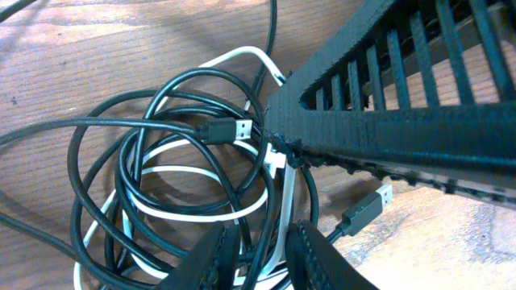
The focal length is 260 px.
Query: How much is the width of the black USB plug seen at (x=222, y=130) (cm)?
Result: 1.4
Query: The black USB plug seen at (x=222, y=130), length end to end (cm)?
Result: 3.1
